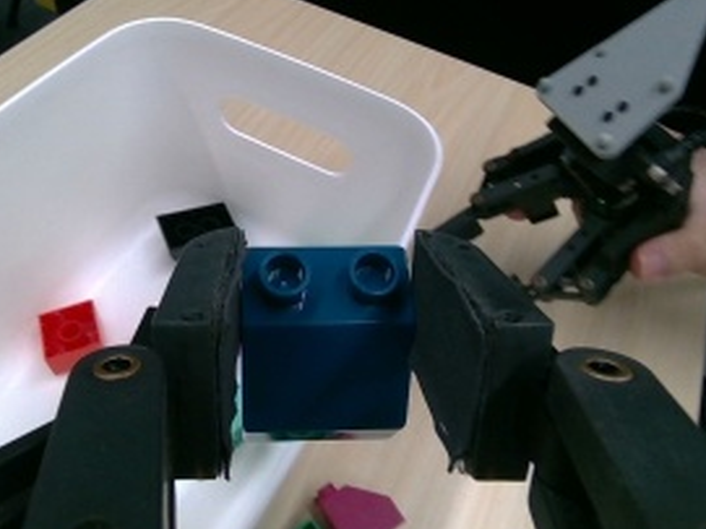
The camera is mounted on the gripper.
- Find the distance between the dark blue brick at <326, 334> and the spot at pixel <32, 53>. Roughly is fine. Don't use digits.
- Fifty-two centimetres.
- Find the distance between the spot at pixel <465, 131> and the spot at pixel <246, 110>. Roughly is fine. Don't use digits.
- Nineteen centimetres.
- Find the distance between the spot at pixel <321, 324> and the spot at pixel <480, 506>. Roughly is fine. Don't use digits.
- Twenty-seven centimetres.
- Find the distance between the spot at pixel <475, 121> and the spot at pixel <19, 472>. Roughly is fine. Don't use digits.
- Fifty centimetres.
